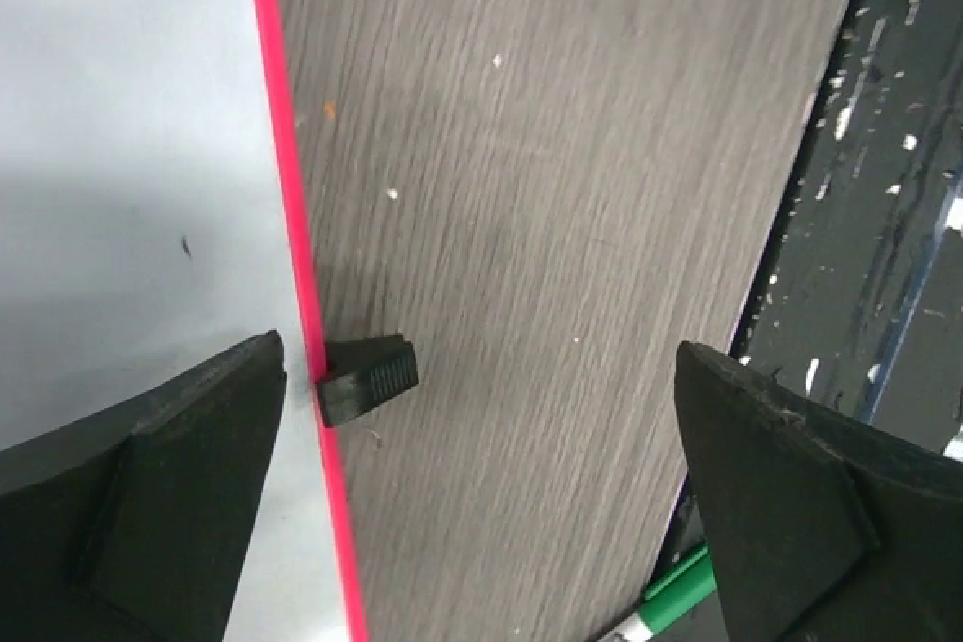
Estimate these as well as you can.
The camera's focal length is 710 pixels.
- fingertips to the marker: 168 millimetres
